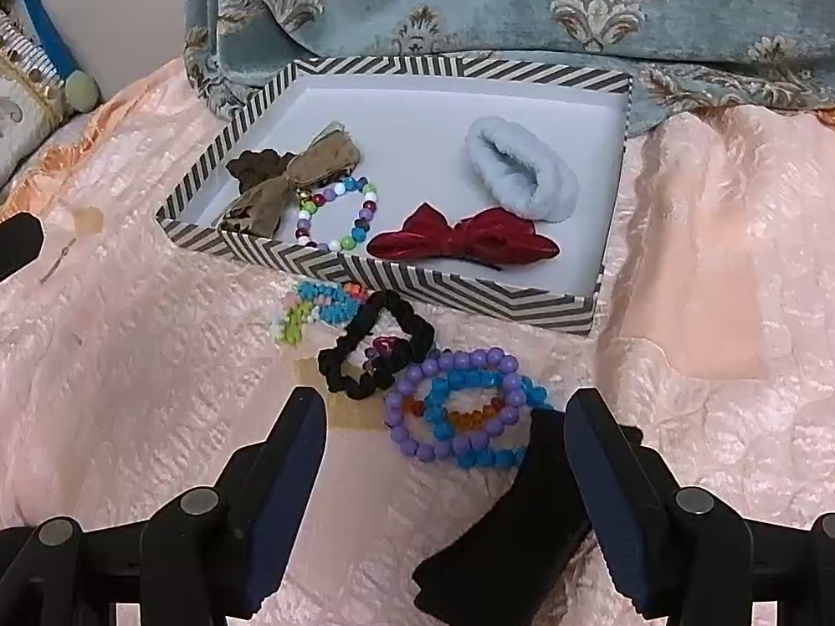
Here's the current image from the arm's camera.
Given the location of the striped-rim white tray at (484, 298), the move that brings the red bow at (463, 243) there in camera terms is 10 mm to the right, 31 mm down and 27 mm back.
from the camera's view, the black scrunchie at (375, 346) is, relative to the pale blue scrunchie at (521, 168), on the left.
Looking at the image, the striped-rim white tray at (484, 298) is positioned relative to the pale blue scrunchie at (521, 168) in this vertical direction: down.
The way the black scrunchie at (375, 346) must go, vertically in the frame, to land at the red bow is up.
